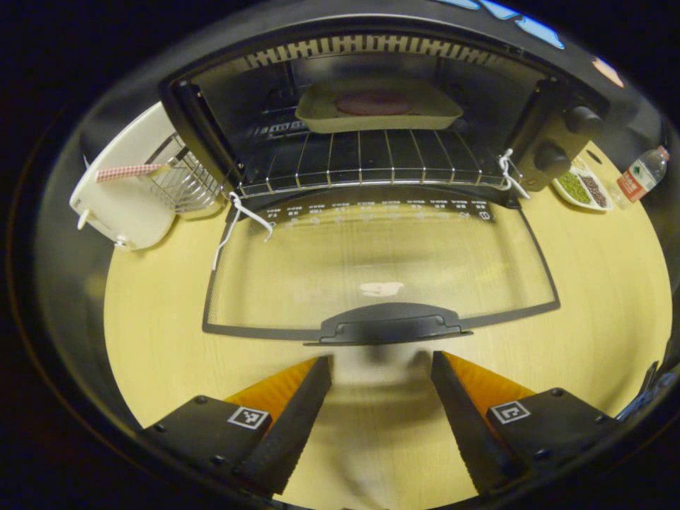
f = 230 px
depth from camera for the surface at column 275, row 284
Close to 197mm.
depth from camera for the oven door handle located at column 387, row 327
Close to 157mm.
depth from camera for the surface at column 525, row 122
Close to 101mm.
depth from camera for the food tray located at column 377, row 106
Close to 170mm.
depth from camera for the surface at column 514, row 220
Close to 187mm.
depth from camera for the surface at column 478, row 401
Close to 67mm.
